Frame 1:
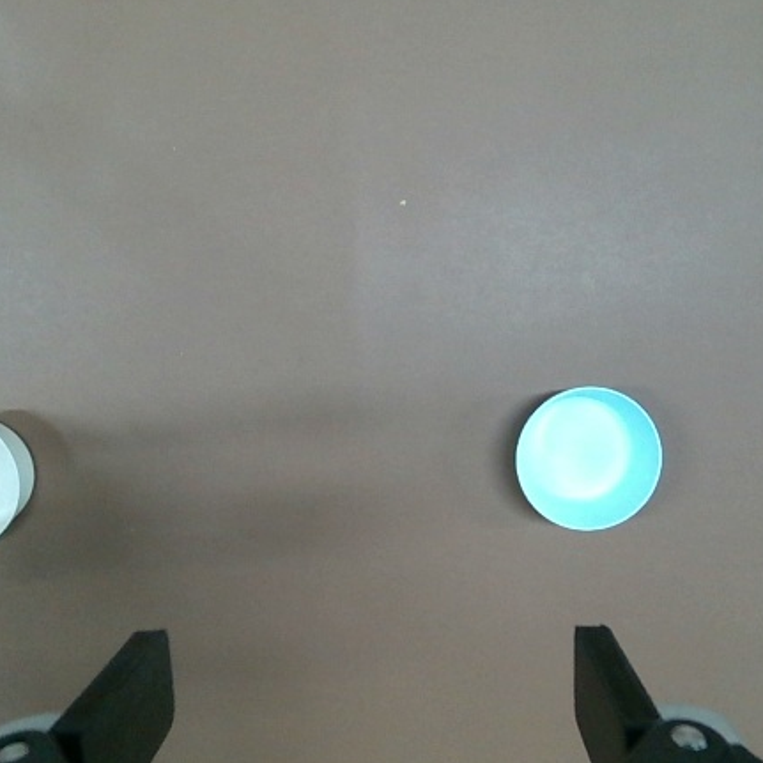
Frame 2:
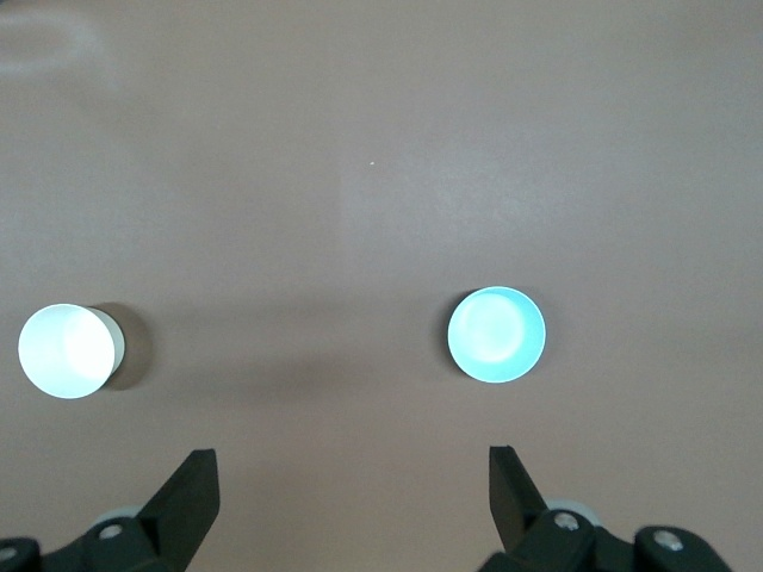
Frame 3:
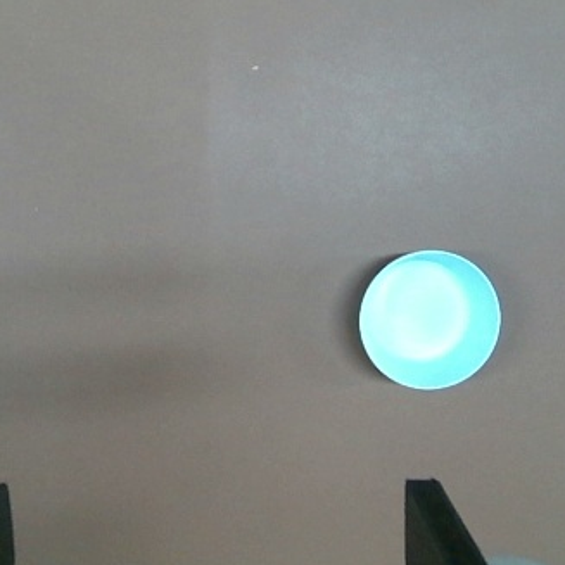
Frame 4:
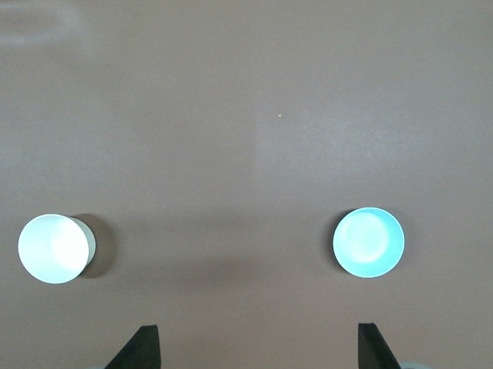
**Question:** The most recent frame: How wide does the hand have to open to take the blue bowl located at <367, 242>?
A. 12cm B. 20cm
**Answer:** A. 12cm

